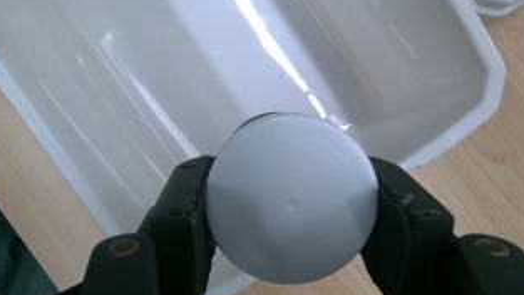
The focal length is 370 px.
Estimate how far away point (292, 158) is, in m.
0.083
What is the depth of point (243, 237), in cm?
8.5
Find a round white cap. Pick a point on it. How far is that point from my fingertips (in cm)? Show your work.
Where the fingertips would meet: pixel (284, 186), depth ≈ 11.2 cm
Round white cap: pixel (292, 180), depth ≈ 8.3 cm
Forward = object depth − fingertip depth = 8.3 − 11.2 = -2.9 cm
Right of the fingertips ≈ -0.1 cm
Down from the fingertips ≈ -0.3 cm
Distance = √(forward² + right² + down²) = √((-2.9)² + (-0.1)² + (-0.3)²) = 2.9 cm
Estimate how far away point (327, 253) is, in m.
0.085
